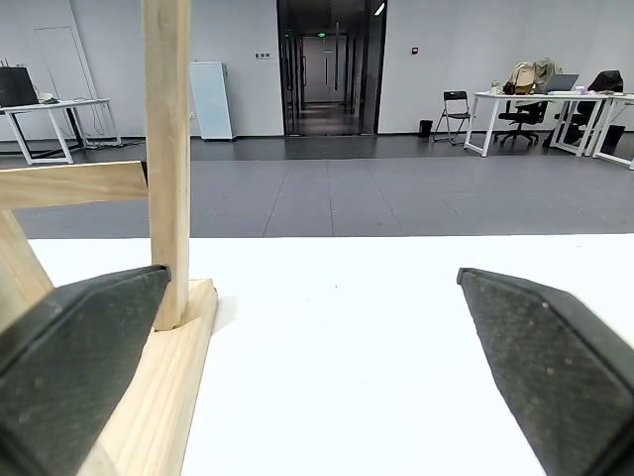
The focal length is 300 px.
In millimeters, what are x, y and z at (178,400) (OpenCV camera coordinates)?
(-82, 87, 181)

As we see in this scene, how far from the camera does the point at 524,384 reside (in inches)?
2.69

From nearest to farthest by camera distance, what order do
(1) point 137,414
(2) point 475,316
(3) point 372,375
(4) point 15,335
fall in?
(4) point 15,335 < (2) point 475,316 < (1) point 137,414 < (3) point 372,375

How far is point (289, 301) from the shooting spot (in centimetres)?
29.0

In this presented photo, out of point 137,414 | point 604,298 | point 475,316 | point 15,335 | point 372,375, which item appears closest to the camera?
point 15,335

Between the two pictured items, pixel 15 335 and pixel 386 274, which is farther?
pixel 386 274

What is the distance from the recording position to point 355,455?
17.1cm

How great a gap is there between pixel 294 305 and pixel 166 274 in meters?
0.20

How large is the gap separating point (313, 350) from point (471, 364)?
11.7cm

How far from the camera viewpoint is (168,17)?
16.9cm

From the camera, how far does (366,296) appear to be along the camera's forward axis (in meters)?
0.30

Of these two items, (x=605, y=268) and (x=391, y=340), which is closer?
(x=391, y=340)

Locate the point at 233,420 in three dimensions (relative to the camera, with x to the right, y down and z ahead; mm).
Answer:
(-51, 103, 189)

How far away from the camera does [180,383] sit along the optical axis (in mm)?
190

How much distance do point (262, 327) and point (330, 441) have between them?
4.33 inches

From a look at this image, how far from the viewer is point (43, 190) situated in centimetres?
19.6

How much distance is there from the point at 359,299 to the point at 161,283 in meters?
0.22

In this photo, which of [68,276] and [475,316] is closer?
[475,316]

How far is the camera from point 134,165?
19.8 cm

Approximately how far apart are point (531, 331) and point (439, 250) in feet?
1.07

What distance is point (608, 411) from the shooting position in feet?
0.16

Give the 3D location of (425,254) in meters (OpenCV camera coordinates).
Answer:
(0.133, -0.001, 0.363)

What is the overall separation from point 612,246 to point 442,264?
0.23m
